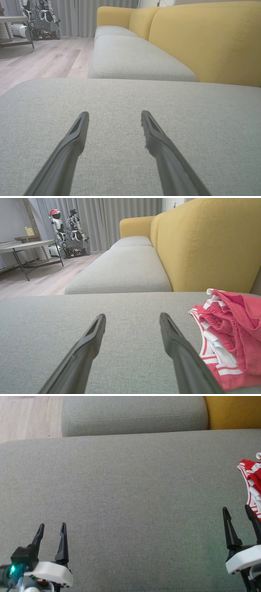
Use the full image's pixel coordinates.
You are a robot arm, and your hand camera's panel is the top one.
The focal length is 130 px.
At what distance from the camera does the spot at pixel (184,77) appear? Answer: 695mm
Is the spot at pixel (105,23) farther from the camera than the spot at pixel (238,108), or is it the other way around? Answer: the spot at pixel (105,23)
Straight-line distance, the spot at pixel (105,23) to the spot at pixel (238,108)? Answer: 2783mm
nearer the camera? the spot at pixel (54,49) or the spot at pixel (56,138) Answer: the spot at pixel (56,138)
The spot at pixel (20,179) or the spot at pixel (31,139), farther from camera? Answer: the spot at pixel (31,139)
